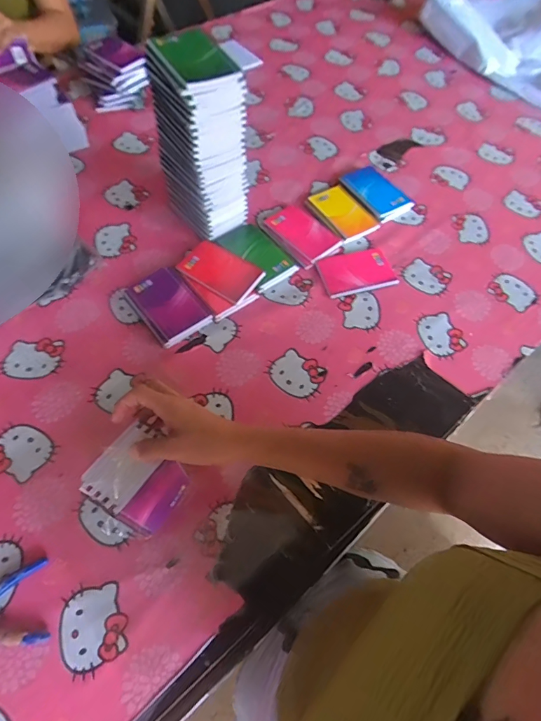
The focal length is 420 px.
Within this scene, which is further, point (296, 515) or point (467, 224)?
point (467, 224)

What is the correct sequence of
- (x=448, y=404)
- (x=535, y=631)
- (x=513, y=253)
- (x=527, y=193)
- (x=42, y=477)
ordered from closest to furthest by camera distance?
(x=535, y=631), (x=42, y=477), (x=448, y=404), (x=513, y=253), (x=527, y=193)

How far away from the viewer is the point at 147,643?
0.471 metres

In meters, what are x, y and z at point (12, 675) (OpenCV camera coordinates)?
(-0.282, 0.345, 0.453)

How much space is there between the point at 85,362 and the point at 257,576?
40.0 cm

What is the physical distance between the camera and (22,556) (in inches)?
20.06

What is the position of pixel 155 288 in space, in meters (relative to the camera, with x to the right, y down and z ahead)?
(-0.190, -0.120, 0.688)

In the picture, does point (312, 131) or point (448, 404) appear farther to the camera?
point (312, 131)

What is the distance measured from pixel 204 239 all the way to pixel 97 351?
0.912ft

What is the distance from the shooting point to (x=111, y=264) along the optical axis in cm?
74.1

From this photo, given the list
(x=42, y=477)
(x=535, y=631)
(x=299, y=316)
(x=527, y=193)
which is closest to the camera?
(x=535, y=631)

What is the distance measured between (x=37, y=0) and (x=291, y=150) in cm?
74.1

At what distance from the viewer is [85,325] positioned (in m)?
0.676

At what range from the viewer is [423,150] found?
0.952m

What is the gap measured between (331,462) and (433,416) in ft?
0.905

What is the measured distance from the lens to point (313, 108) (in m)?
1.037

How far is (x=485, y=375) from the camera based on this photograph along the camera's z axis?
669 mm

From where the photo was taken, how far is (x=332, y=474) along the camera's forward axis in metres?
0.427

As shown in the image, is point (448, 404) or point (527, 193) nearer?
point (448, 404)

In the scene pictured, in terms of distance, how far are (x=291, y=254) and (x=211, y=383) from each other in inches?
11.85

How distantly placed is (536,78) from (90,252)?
49.73 inches

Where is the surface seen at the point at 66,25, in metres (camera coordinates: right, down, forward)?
(-0.516, -0.849, 1.052)

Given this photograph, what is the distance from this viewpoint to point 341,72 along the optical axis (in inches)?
42.71
